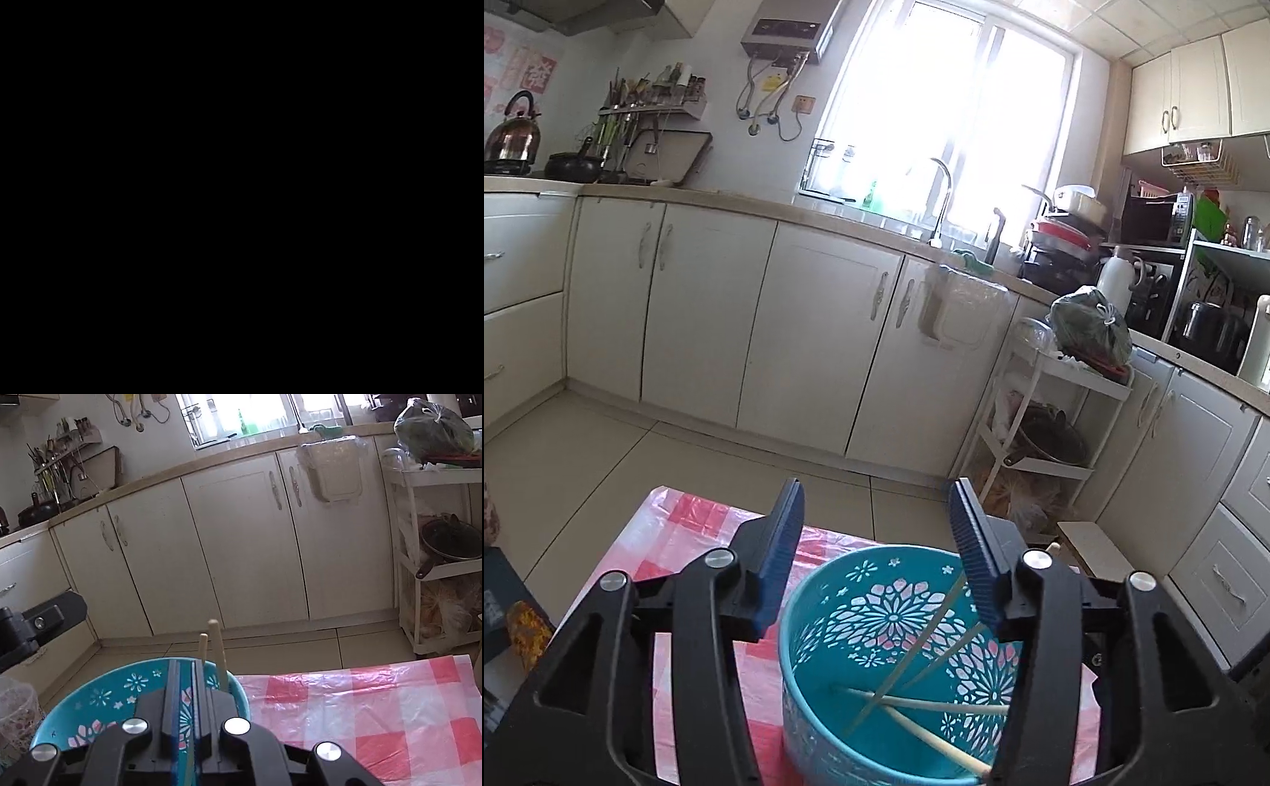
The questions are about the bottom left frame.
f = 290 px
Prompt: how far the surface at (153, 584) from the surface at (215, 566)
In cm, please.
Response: 29.8 cm

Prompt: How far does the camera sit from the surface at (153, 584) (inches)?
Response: Around 48.1 in.

